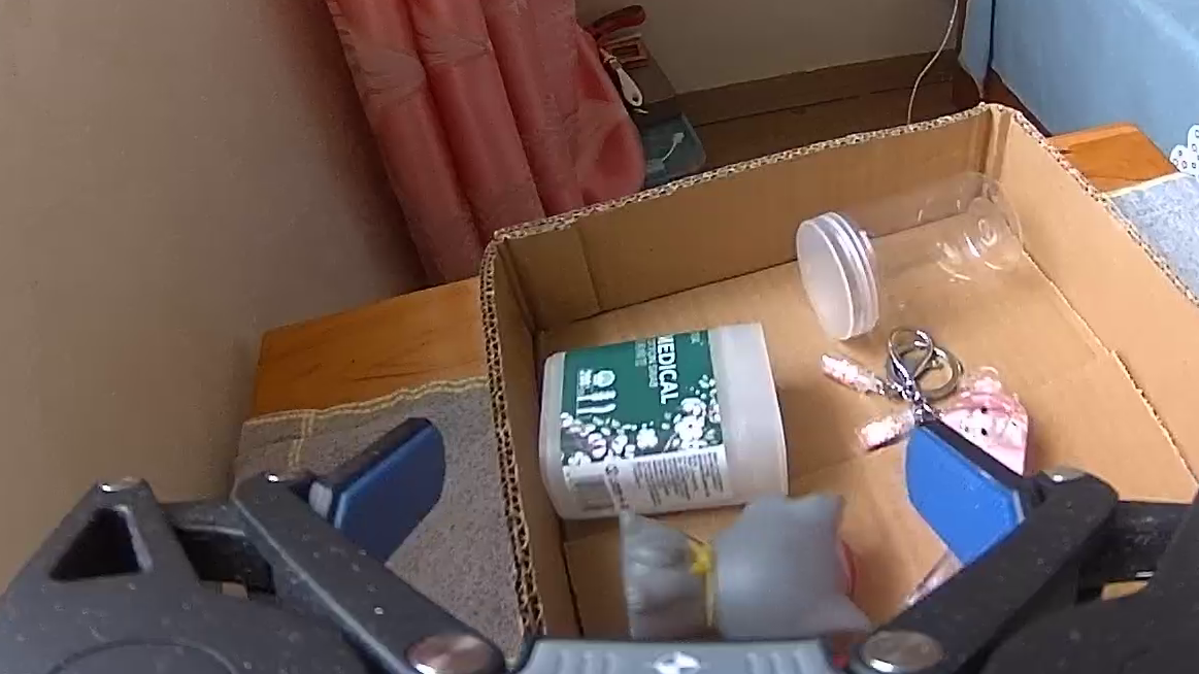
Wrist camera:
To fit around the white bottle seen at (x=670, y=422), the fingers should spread 81 mm.
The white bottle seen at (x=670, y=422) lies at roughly 251 mm from the camera.
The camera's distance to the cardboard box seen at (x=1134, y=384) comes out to 279 mm.
